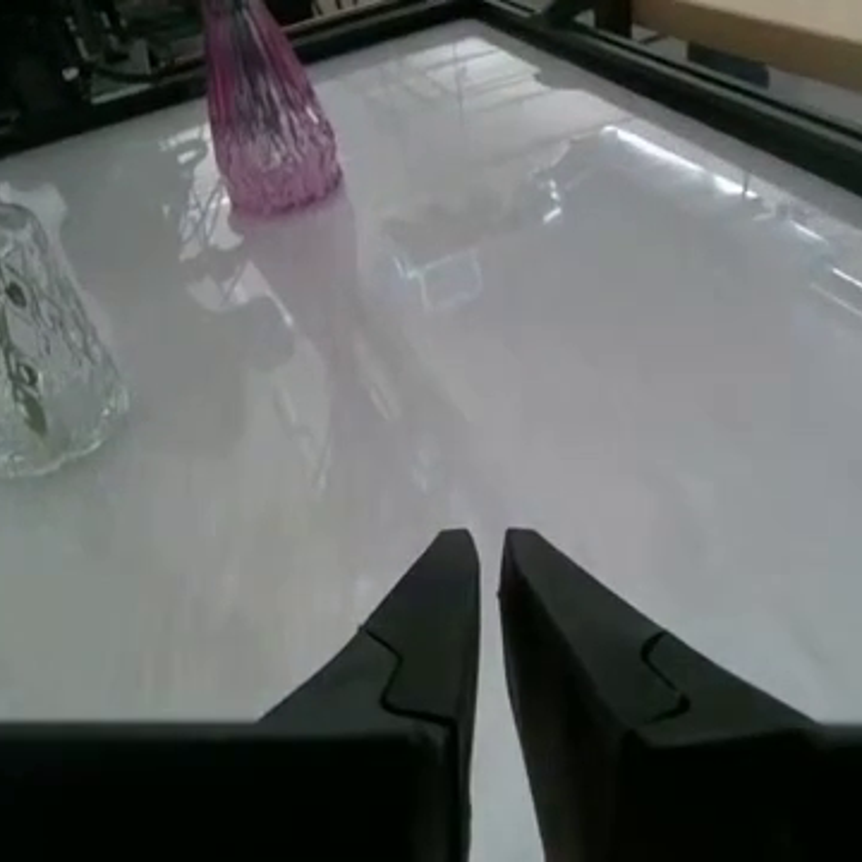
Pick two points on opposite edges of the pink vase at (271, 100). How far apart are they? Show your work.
Real size ≈ 5.7 cm
Opposite edges: (209, 113), (313, 92)
Apparent size = sqrt((313 - 209)^2 + (113 - 92)^2) = 106 px
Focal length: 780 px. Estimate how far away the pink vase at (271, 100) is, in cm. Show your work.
Distance = focal length * real size / apparent size = 780 * 5.7 / 106 = 41.9 cm
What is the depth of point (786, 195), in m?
0.353
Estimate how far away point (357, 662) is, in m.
0.069
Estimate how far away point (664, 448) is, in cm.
24.9
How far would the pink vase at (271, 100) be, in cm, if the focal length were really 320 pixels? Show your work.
Distance = focal length * real size / apparent size = 320 * 5.7 / 106 = 17.2 cm
